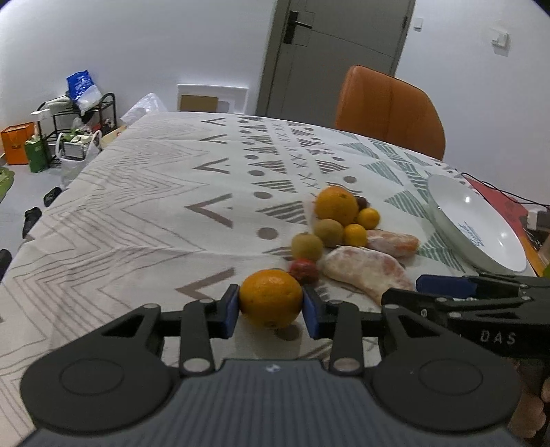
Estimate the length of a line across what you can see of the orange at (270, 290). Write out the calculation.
Real size ≈ 3.3 cm
Opposite edges: (270, 269), (270, 328)
Size in pixels = 328 - 269 = 59 px
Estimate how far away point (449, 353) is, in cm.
5.4
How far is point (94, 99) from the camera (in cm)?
120.4
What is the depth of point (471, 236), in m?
0.299
